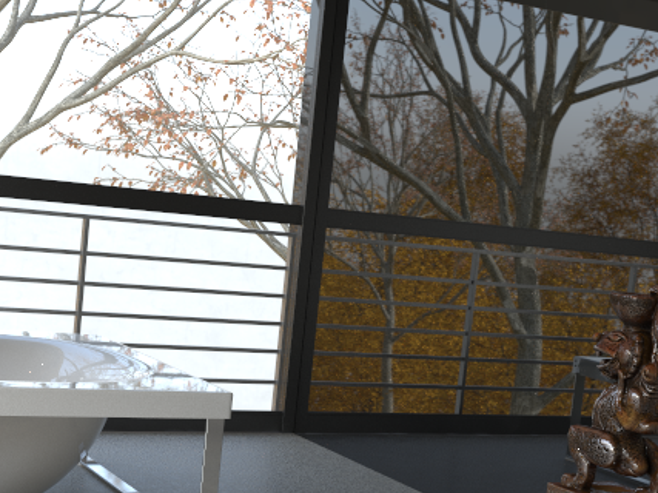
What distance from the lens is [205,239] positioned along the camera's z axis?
320 inches

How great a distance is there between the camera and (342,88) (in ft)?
20.7

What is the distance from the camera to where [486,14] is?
5.28 meters

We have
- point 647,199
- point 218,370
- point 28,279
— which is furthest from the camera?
point 28,279

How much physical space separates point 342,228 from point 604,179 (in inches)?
73.1

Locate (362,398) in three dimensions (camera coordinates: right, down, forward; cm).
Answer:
(15, 66, 591)

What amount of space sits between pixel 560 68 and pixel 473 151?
581 mm

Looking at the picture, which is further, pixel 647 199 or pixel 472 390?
pixel 472 390

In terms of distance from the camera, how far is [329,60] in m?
6.42

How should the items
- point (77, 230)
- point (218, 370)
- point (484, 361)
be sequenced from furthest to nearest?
1. point (218, 370)
2. point (77, 230)
3. point (484, 361)

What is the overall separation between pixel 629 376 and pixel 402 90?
4040 mm

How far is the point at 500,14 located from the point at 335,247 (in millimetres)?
1502

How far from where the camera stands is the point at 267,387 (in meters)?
8.42

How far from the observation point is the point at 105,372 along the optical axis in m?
4.79

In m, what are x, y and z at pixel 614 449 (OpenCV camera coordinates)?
(0.39, 0.28, 1.86)

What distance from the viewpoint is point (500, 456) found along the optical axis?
4963mm

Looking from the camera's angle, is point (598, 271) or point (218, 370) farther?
point (218, 370)

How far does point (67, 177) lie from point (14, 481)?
349 centimetres

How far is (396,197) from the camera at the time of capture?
19.0 feet

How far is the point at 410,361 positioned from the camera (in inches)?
220

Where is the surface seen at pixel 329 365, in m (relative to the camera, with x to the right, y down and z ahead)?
(0.00, 0.55, 6.22)

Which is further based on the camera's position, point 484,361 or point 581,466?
point 484,361

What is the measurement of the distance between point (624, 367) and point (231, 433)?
459cm
